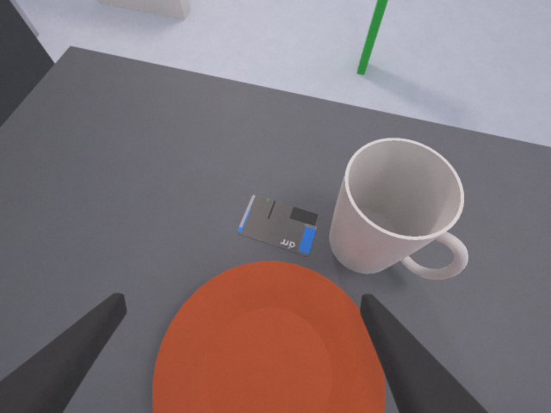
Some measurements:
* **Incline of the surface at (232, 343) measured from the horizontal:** 0 deg
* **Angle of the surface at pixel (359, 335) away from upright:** 66 deg
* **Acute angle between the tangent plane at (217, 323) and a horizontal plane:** 21 deg
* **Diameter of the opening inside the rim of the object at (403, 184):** 0.09 m
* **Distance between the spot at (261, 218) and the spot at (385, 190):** 0.14 m
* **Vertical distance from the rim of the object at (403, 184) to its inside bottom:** 0.12 m
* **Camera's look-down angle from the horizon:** 63 deg
